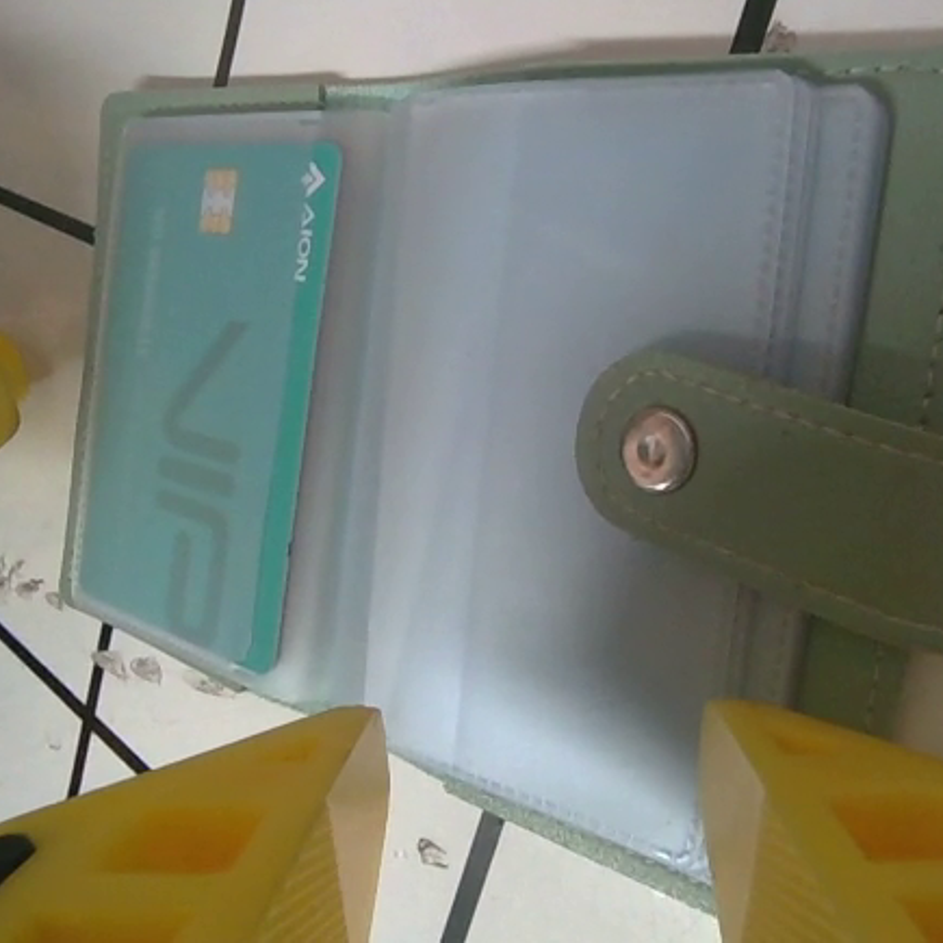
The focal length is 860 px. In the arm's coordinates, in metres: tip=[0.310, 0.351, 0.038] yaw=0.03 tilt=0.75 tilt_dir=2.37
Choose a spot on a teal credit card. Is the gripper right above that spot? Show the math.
Teal credit card: pixel (217, 248)
Spot straight below the gripper: (619, 708)
Offset right in the image ≈ -0.071 m
Offset up in the image ≈ 0.069 m
Image right, in the arm's axes = (cos(yaw), sin(yaw)) = (cos(0.03), sin(0.03)) = (1.000, 0.030)
Image up, in the arm's axes = (-sin(yaw), cos(yaw)) = (-0.030, 1.000)
Move = offset right × image right + offset up × image up = -0.071 × (1.000, 0.030) + 0.069 × (-0.030, 1.000) = (-0.073, 0.067) m
Target = tip + move = (0.310, 0.351) + (-0.073, 0.067) = (0.237, 0.418) m
Distance to move = √((-0.073)² + 0.067²) = 0.099 m
Lined up (within 0.02 m)? 0.099 ≥ 0.02, so no
